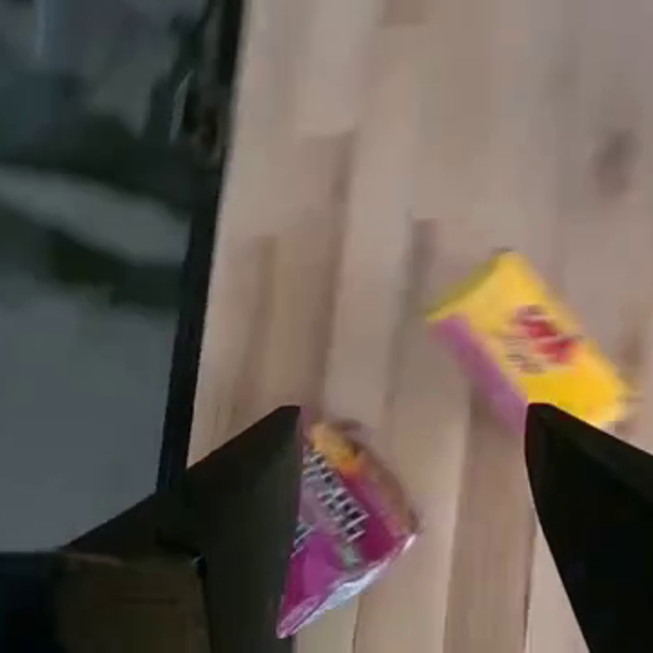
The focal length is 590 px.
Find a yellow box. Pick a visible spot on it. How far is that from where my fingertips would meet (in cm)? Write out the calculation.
Where the fingertips would meet: pixel (422, 426), depth: about 10.9 cm
Yellow box: pixel (532, 345), depth: about 20.8 cm
Ahead = object depth - fingertip depth = 20.8 - 10.9 = 9.9 cm
Right of the fingertips: about 4.9 cm
Down from the fingertips: about -1.2 cm
Straight-line distance = sqrt(ahead^2 + right^2 + down^2) = sqrt(9.9^2 + 4.9^2 + (-1.2)^2) = 11.1 cm
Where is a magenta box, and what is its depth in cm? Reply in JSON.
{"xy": [345, 517], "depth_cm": 26.2}
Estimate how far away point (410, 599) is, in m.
0.338
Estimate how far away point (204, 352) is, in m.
0.401
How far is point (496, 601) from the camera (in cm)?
32.3
